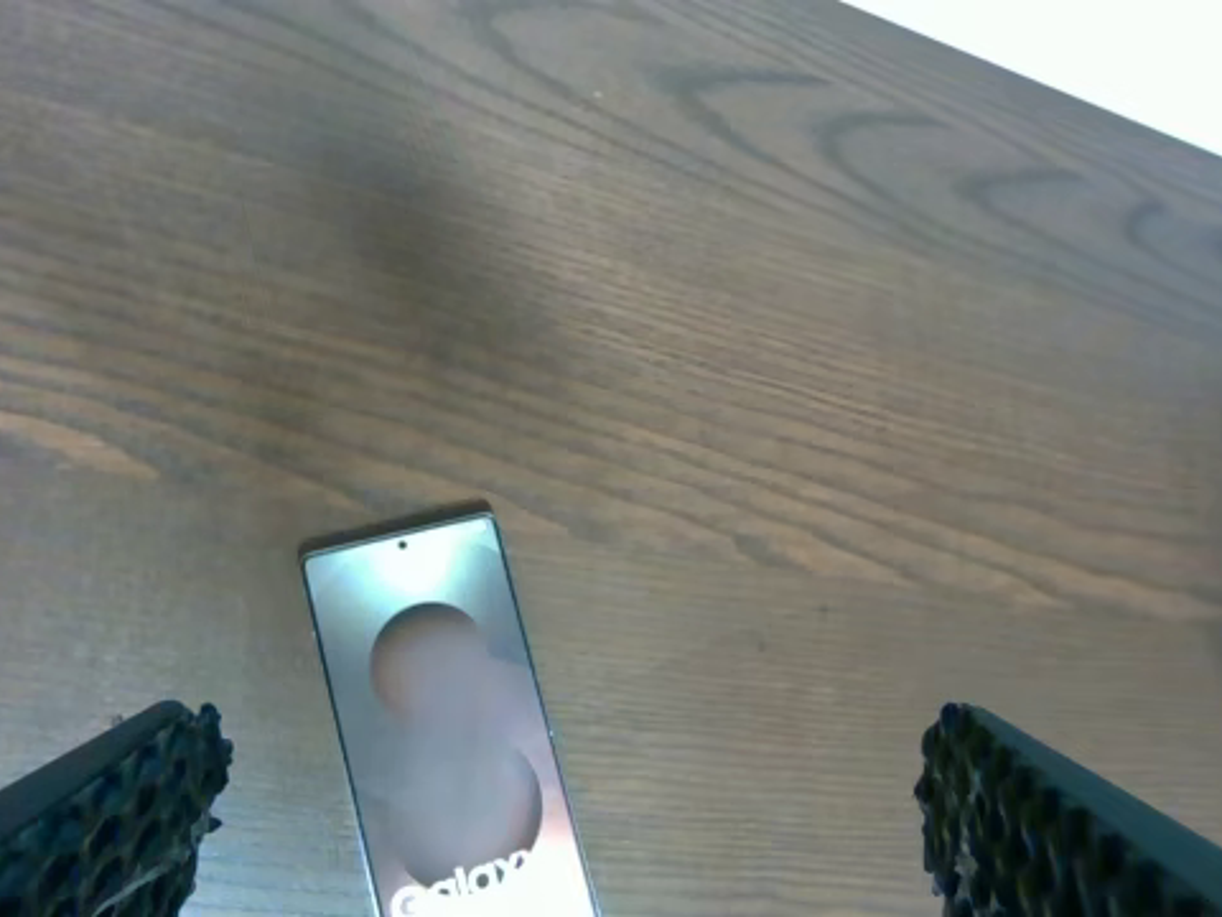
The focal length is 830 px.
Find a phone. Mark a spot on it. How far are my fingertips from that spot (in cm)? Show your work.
Where the fingertips would meet: pixel (567, 752), depth ≈ 9.5 cm
Phone: pixel (474, 854), depth ≈ 30.0 cm
Ahead = object depth − fingertip depth = 30.0 − 9.5 = 20.5 cm
Right of the fingertips ≈ -3.6 cm
Down from the fingertips ≈ 11.0 cm
Straight-line distance = √(ahead² + right² + down²) = √(20.5² + (-3.6)² + 11.0²) = 23.5 cm
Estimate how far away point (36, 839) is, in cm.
6.6
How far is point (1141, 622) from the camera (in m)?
0.459
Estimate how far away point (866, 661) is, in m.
0.388
